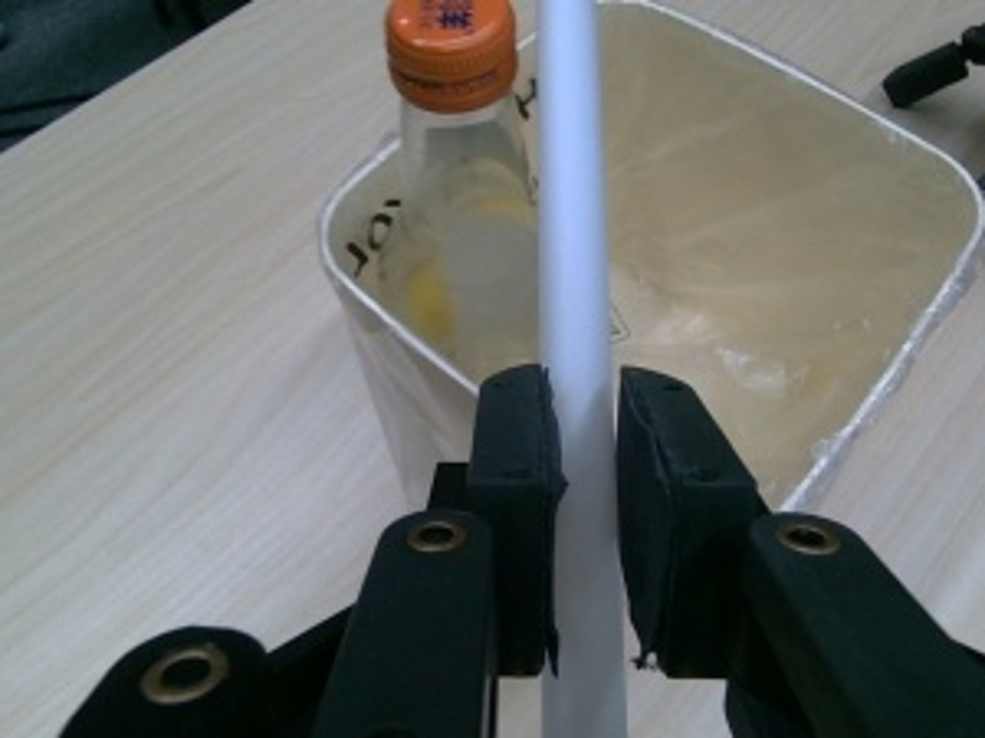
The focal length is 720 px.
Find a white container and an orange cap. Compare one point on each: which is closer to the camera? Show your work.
White container: at (799, 221), depth: about 26.9 cm
Orange cap: at (451, 37), depth: about 14.3 cm
Comparison: 14.3 < 26.9
Closer to the camera: orange cap
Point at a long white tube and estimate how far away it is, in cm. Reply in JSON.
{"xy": [582, 697], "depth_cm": 9.4}
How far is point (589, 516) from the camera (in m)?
0.10
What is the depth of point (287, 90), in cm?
44.1
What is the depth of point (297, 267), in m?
0.38
